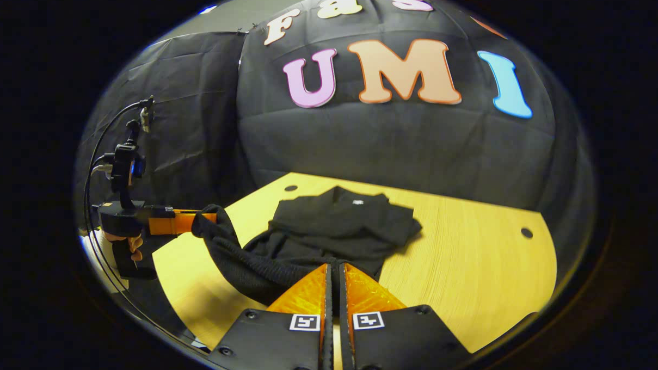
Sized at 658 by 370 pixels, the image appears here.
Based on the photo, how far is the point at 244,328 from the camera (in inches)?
1.71

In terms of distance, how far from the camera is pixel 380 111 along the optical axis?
57.5 centimetres

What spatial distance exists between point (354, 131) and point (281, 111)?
0.366m

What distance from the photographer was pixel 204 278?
27.3 centimetres

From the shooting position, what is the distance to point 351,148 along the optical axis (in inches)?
27.19

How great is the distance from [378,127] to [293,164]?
45.4cm

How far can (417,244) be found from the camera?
327mm

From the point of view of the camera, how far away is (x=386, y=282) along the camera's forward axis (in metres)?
0.247

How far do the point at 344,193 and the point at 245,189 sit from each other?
2.636 ft

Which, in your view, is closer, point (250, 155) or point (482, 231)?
point (482, 231)

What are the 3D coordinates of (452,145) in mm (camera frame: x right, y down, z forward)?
(413, -167, 495)

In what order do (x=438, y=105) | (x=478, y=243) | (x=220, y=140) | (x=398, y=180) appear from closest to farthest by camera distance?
(x=478, y=243), (x=438, y=105), (x=398, y=180), (x=220, y=140)

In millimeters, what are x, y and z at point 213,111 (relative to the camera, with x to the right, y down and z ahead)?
(-654, -502, 791)

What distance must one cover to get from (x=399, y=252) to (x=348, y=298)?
0.278 meters

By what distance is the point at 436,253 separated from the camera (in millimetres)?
290

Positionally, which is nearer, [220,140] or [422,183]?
[422,183]

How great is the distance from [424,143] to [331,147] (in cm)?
36.2

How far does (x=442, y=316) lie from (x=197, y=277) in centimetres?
49.8

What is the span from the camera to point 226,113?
2.874ft

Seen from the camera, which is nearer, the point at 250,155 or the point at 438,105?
the point at 438,105

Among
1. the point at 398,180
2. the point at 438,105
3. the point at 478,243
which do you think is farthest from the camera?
the point at 398,180

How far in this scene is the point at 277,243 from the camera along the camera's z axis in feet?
1.165

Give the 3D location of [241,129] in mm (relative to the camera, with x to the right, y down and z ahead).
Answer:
(-516, -389, 939)
